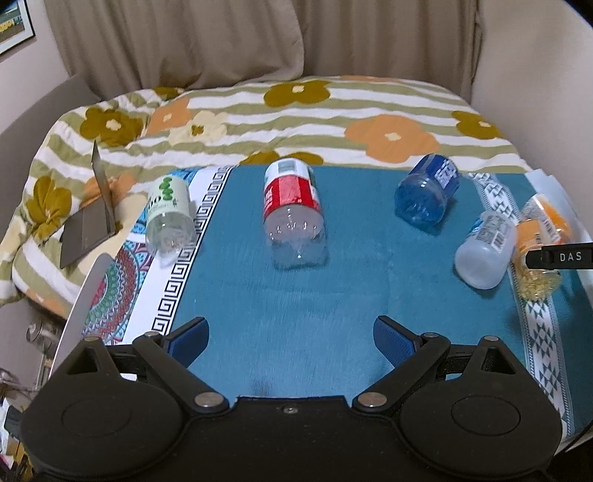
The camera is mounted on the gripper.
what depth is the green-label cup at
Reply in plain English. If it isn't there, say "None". The depth is 290 mm.
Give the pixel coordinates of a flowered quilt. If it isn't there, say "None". 297,111
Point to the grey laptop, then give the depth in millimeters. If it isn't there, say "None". 89,219, 675 mm
